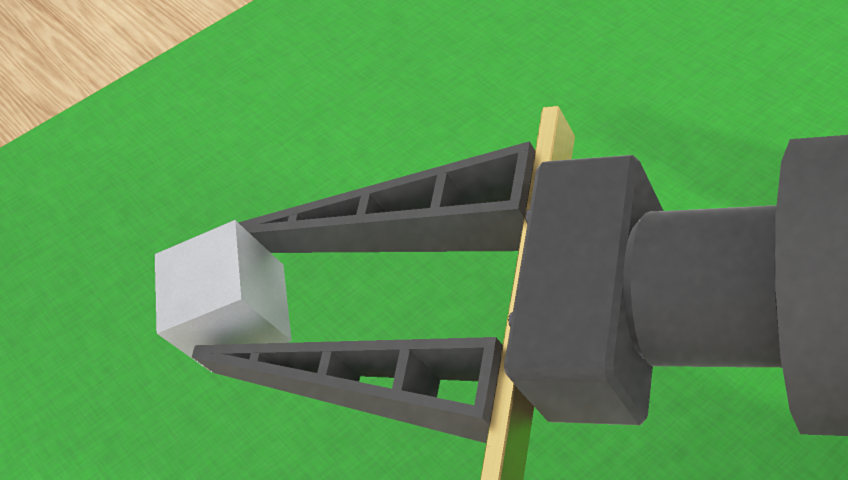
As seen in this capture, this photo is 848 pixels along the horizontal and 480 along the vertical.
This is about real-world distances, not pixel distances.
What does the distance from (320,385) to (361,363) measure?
1.6cm

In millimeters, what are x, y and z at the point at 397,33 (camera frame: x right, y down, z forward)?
(-19, -144, 780)

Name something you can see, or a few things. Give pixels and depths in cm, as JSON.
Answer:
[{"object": "cube", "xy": [220, 291], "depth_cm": 37.1}]

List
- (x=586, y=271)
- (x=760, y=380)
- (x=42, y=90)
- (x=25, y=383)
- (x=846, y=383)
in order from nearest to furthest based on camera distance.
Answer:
(x=846, y=383)
(x=586, y=271)
(x=760, y=380)
(x=25, y=383)
(x=42, y=90)

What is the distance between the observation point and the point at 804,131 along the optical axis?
666 mm

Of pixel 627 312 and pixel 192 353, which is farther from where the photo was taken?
pixel 192 353

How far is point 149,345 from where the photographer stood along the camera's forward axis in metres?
0.624

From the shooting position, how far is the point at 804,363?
27.1 centimetres

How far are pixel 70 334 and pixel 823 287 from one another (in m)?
0.478

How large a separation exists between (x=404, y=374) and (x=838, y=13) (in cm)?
52.3

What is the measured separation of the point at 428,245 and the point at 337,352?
5.1 cm

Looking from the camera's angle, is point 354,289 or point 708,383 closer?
point 708,383

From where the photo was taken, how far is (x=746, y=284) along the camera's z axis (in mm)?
290

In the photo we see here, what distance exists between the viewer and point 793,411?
0.281 m

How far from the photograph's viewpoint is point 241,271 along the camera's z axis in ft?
1.226

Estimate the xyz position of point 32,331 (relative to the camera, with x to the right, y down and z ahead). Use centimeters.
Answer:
(-22.5, 5.3, 64.2)

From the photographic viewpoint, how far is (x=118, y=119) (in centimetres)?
75.8

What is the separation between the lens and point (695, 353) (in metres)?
0.304
